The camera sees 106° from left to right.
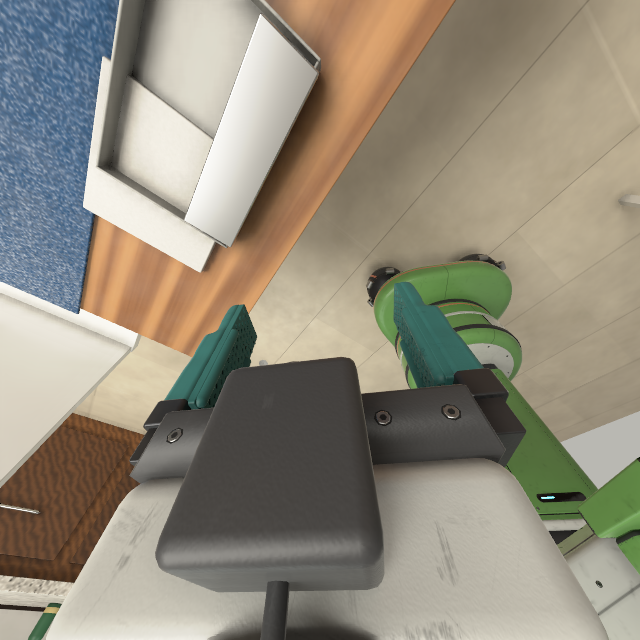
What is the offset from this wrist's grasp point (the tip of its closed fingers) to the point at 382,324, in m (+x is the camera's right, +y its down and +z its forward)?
(0.269, 0.025, 0.874)

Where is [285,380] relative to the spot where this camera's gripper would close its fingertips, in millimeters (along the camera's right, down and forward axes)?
(-8, 19, -106)

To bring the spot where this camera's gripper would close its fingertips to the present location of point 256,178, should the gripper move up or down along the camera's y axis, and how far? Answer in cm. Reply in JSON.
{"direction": "up", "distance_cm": 15.2}

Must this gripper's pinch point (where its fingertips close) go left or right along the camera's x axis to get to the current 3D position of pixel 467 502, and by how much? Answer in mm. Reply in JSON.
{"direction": "right", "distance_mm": 29}

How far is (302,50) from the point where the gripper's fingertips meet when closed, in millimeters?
266

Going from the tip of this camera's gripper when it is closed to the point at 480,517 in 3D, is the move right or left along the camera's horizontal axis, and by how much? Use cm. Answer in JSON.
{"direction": "right", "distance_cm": 3.0}

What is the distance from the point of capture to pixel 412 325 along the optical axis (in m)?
0.111

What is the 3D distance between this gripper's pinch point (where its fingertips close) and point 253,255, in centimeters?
24.7

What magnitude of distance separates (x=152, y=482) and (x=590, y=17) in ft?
4.607

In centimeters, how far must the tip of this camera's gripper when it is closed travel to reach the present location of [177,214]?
26.6

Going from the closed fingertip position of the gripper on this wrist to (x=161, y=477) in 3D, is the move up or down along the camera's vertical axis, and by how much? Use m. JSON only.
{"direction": "down", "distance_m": 0.047}

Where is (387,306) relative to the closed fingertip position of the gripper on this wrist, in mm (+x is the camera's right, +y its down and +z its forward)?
(275, -50, 819)

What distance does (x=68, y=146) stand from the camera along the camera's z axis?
0.927 ft

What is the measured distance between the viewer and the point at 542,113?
82.5 cm

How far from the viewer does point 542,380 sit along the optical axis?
1.605 meters

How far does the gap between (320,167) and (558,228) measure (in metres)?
1.296

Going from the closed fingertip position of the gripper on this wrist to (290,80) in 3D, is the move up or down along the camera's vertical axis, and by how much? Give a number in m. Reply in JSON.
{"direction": "up", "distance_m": 0.215}

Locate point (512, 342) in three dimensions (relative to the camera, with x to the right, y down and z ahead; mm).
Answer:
(625, 73, 776)

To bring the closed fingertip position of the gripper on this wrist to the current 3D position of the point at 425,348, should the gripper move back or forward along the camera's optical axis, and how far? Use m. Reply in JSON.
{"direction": "back", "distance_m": 0.060}

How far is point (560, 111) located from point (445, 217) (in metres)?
0.449
